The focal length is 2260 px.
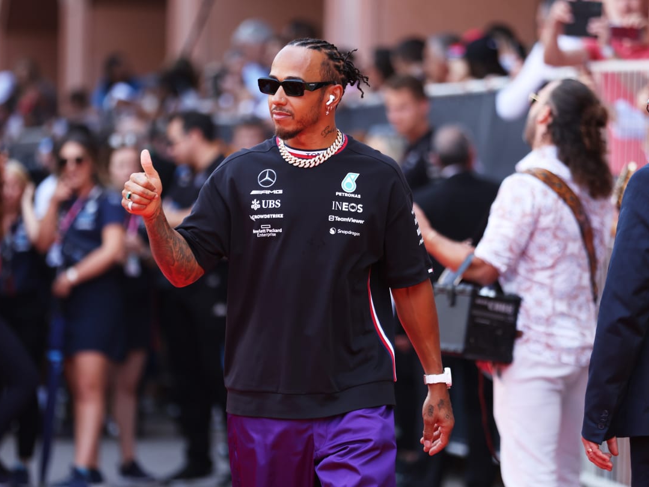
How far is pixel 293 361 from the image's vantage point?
7566 millimetres

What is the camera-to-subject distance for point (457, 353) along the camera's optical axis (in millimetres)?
9699

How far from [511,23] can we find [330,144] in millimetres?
19037

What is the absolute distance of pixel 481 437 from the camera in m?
13.3

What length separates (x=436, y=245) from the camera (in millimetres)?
9964

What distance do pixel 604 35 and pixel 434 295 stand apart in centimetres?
372

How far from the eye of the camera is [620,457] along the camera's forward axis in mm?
12604

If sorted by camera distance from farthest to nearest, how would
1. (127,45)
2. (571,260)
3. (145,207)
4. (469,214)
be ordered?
(127,45) > (469,214) > (571,260) > (145,207)

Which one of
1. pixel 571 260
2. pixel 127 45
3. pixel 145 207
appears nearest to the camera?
pixel 145 207

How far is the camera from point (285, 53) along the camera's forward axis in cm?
774

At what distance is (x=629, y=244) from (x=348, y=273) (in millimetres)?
978

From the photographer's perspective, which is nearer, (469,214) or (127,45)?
(469,214)

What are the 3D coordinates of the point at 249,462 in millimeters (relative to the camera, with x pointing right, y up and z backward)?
(-254, -744, -7682)

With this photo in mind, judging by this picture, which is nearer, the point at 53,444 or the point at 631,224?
the point at 631,224

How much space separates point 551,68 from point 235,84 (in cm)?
1132

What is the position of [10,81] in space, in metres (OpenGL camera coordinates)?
(-4.72, 2.44, -34.00)

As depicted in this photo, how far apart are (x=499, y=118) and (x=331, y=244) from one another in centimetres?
866

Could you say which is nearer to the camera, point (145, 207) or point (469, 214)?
point (145, 207)

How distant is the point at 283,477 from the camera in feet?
24.8

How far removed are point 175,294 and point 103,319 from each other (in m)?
1.59

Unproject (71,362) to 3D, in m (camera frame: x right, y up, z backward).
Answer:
(-1.70, -0.80, -15.25)

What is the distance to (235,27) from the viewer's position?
121ft

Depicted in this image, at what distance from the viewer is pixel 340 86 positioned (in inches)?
310
